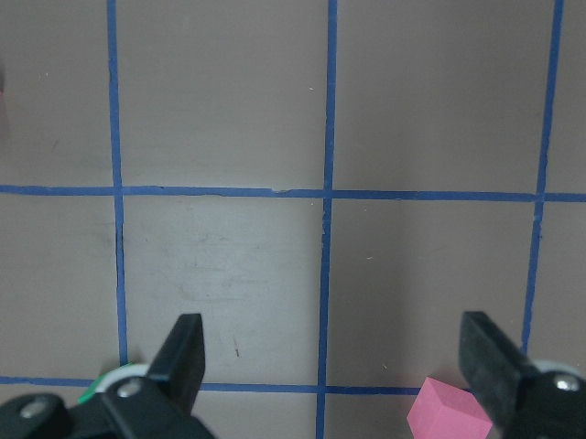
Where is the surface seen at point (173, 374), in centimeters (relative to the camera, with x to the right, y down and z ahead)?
(-3.3, 4.1, 11.2)

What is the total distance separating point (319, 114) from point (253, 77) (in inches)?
3.22

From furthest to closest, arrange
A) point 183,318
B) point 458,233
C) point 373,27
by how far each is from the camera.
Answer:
point 458,233 > point 373,27 > point 183,318

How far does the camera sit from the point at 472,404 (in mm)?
476

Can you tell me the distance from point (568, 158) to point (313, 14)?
1.051 feet

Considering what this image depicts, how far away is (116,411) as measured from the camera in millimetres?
91

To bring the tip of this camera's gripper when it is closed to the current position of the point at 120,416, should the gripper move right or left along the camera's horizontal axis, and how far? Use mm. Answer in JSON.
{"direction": "left", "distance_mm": 49}

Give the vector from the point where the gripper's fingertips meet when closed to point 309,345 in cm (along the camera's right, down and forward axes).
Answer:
(-0.1, 11.2, 34.6)

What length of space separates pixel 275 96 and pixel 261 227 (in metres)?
0.14

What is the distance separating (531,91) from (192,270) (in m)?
0.42

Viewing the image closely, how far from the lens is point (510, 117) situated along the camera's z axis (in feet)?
1.53

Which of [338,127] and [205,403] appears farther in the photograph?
[205,403]

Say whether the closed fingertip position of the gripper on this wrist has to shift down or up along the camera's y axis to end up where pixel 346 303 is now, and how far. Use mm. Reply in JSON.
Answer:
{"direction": "down", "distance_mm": 61}

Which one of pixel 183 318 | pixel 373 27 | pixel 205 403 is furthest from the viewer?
pixel 205 403

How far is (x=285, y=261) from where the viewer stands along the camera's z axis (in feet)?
1.61

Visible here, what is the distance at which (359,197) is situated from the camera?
480 mm

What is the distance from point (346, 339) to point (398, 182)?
0.19 metres

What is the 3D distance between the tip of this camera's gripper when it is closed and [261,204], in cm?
33.2

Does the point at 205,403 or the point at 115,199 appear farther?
the point at 205,403

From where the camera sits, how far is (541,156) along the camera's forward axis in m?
0.47

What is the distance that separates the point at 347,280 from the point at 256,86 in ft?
0.79

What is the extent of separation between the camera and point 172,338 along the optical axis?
0.12 meters

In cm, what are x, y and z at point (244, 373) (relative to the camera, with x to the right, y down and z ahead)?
(-6.6, 18.6, 51.1)

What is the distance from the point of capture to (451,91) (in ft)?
1.52

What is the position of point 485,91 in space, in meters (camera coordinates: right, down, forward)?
(0.201, -0.137, 0.463)

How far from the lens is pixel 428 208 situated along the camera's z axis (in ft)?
1.58

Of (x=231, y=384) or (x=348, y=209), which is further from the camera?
(x=231, y=384)
